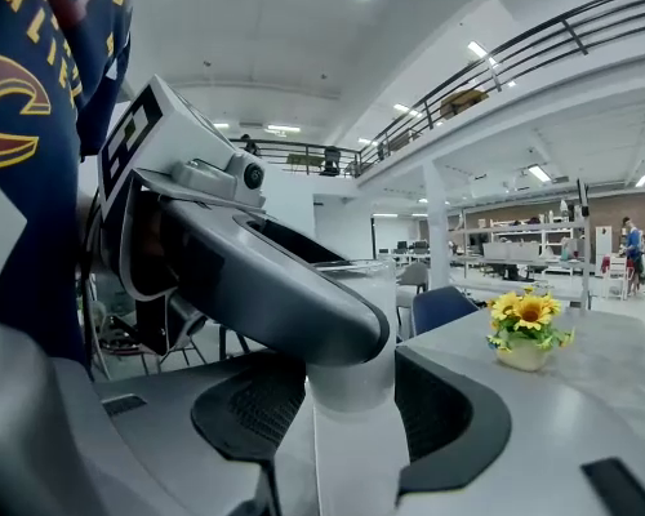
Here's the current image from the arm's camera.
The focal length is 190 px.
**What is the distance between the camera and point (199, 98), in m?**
4.090 metres

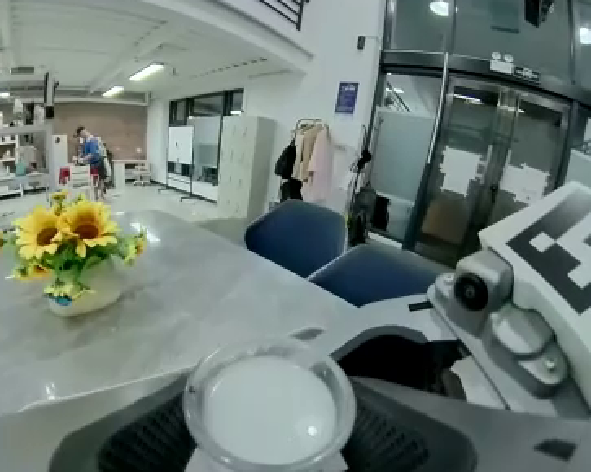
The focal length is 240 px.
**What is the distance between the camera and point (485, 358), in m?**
0.088 metres

